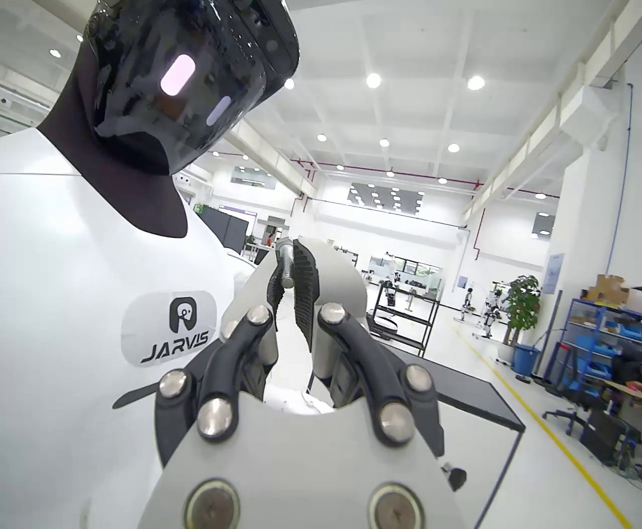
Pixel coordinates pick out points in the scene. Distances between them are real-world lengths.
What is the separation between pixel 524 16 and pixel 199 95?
4294 millimetres

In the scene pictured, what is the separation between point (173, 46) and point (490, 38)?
14.470 feet

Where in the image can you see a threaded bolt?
[286, 270]

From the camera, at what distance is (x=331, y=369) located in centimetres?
9.0

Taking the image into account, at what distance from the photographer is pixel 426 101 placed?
4040 millimetres

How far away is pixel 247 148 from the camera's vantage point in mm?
5915

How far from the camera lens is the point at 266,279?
109 mm

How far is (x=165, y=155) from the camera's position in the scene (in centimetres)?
26.2

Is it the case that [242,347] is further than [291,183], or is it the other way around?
[291,183]

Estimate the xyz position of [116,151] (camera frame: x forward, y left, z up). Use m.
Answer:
(0.236, 0.190, 0.106)

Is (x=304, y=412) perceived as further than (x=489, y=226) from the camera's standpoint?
No

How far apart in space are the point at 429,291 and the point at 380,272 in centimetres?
139.1

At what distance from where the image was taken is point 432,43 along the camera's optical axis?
307.1 centimetres

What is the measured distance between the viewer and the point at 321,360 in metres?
0.092

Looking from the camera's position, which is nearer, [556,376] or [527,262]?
[556,376]

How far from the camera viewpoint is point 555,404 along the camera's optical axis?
2958 millimetres

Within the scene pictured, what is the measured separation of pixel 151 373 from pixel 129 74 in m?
0.262

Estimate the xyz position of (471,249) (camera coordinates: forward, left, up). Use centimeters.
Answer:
(627.6, -441.5, 19.1)
